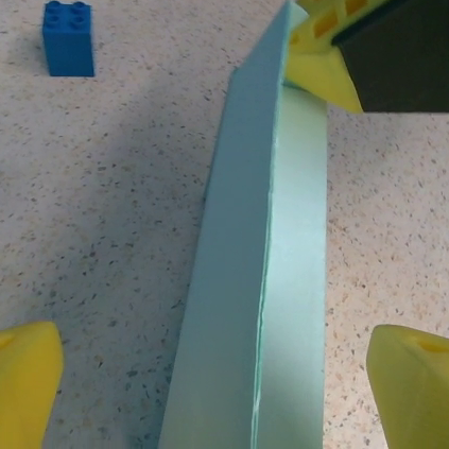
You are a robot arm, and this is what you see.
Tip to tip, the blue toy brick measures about 0.048 m.
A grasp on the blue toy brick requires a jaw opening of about 0.032 m.
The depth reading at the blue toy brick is 0.275 m.
